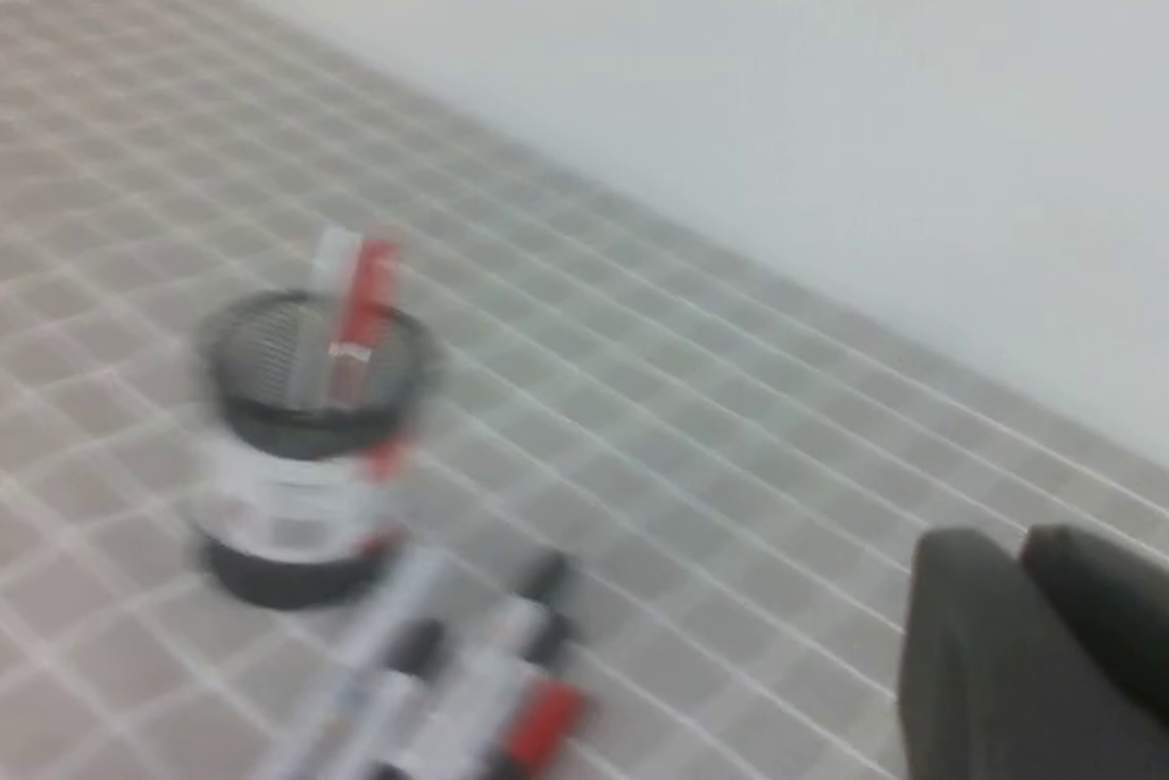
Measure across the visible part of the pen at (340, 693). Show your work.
Real size ~ 2.0 cm
Edge pixels: (319, 679), (363, 708)
Size in pixels = sqrt((363 - 319)**2 + (708 - 679)**2) = 53 px
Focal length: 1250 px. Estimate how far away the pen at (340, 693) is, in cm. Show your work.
Depth = focal length * real size / size in pixels = 1250 * 2.0 / 53 = 47.2 cm
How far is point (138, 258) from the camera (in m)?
0.696
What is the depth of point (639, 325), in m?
0.727
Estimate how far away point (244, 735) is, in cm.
44.3
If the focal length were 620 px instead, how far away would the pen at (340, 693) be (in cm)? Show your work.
Depth = focal length * real size / size in pixels = 620 * 2.0 / 53 = 23.4 cm
